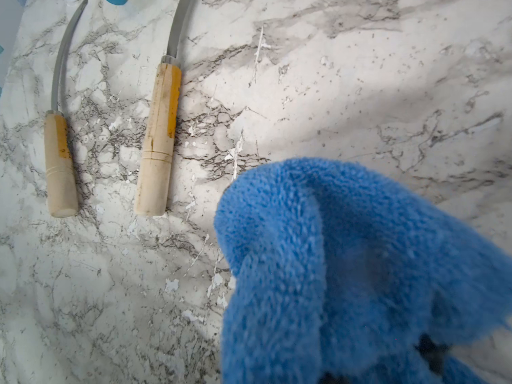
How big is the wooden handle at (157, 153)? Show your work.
Actual size ≈ 12.6 cm
Edges: (148, 216), (170, 64)
Size in pixels = √((170 - 148)² + (216 - 64)²) = 154 px
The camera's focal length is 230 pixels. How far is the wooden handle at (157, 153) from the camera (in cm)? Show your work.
Distance = focal length · actual size / size in pixels = 230 · 12.6 / 154 = 18.8 cm
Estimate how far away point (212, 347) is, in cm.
16.9
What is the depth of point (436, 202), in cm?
12.6
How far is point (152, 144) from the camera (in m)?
0.192
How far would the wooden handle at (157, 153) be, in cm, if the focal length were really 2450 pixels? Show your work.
Distance = focal length · actual size / size in pixels = 2450 · 12.6 / 154 = 200.5 cm
